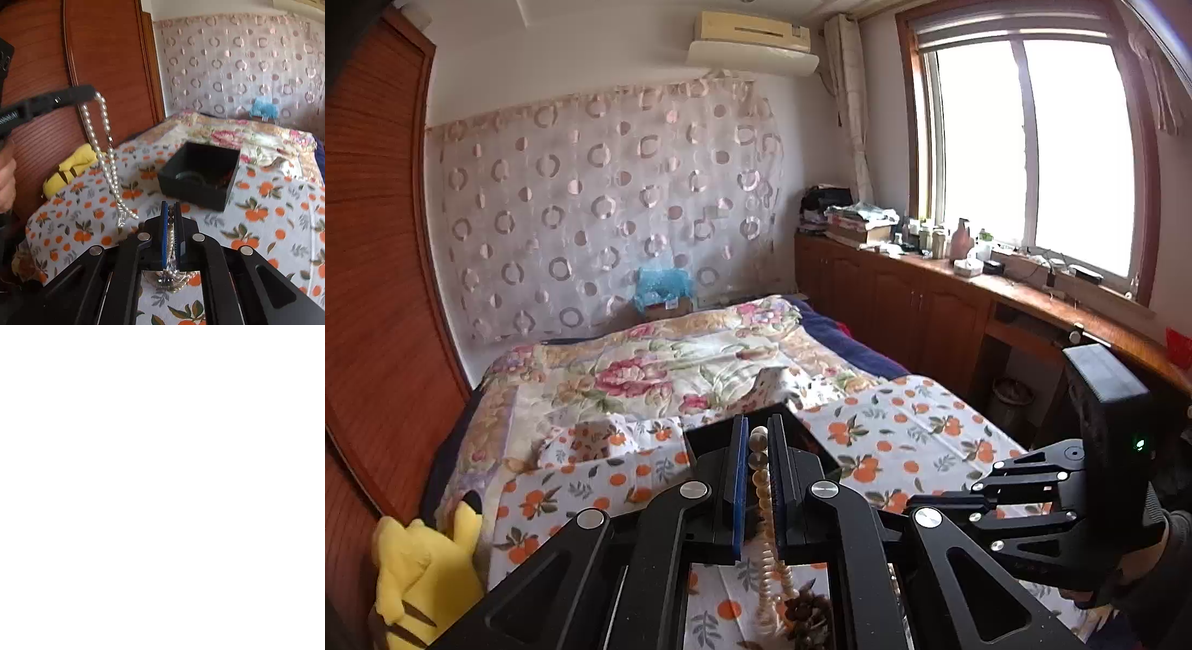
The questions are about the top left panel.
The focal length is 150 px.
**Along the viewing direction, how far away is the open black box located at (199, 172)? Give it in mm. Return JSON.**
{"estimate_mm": 343}

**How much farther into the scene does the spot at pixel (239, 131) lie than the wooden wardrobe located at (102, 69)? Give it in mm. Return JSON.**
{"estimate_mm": 263}

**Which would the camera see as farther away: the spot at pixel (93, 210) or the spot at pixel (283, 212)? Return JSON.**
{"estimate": "spot at pixel (93, 210)"}

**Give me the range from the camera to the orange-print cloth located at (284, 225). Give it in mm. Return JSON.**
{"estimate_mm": 183}

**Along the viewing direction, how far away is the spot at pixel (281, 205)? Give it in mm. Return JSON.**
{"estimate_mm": 216}

